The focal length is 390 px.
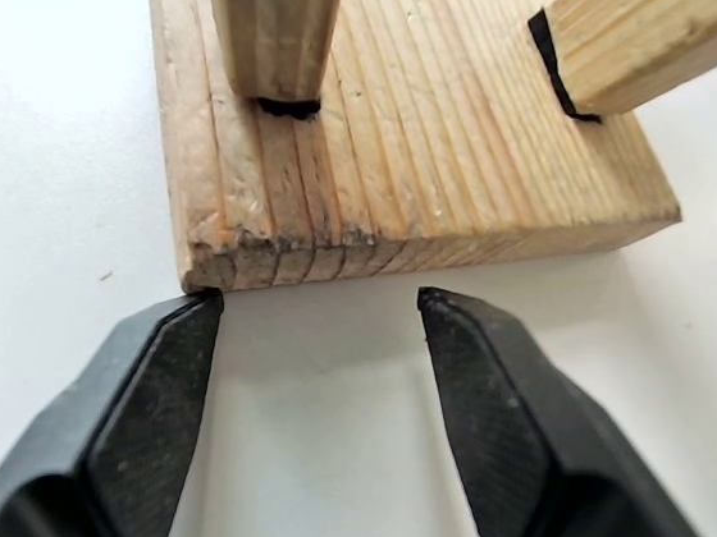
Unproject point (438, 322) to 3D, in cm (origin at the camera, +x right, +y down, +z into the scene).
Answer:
(1.8, 1.2, 8.7)

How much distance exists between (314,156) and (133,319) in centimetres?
5.3

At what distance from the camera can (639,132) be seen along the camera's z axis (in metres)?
0.142

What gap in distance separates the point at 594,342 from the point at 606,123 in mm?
74

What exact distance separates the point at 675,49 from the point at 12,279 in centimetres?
17.2

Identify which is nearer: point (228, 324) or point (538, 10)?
point (228, 324)

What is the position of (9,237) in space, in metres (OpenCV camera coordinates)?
(-0.083, -0.007, 0.087)

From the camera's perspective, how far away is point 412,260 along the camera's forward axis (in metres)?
0.111

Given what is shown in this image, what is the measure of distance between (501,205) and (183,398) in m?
0.092

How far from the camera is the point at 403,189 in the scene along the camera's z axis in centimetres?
9.9

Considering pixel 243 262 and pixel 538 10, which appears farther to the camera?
pixel 538 10

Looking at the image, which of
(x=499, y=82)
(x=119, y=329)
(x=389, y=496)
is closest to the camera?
(x=119, y=329)

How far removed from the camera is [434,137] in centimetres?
10.9

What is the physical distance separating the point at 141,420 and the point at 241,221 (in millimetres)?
42

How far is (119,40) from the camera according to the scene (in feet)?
0.375

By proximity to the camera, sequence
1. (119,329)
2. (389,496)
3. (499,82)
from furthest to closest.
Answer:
(499,82) → (389,496) → (119,329)

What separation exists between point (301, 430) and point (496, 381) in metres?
0.053

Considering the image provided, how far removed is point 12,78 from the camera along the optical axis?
9.9 cm

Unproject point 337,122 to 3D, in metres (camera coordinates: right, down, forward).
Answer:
(-0.005, -0.037, 0.099)

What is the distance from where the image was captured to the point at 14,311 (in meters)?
0.084

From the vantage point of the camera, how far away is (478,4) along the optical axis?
136mm

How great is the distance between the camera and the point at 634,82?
11.6 centimetres
